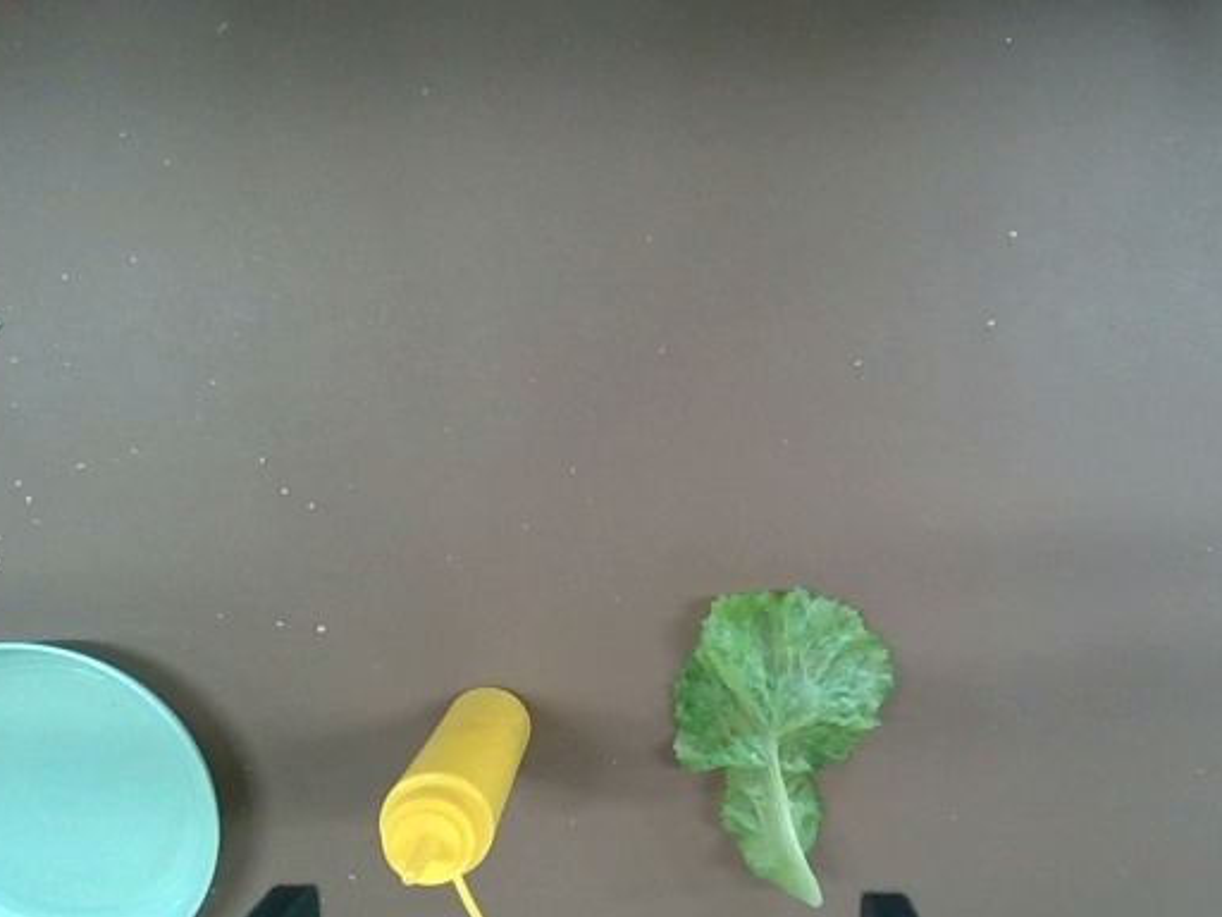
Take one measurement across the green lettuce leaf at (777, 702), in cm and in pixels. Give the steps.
Physical size ~ 14.2 cm
Endpoints: (733, 837), (814, 594)
Apparent size = sqrt((814 - 733)**2 + (837 - 594)**2) = 256 px
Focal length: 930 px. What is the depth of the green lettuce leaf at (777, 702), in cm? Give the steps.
Depth = focal length * physical size / apparent size = 930 * 14.2 / 256 = 51.6 cm
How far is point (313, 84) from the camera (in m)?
0.459
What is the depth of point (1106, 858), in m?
0.537
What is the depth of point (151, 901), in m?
0.525
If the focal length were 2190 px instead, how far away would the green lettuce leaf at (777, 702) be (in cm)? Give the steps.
Depth = focal length * physical size / apparent size = 2190 * 14.2 / 256 = 121.5 cm
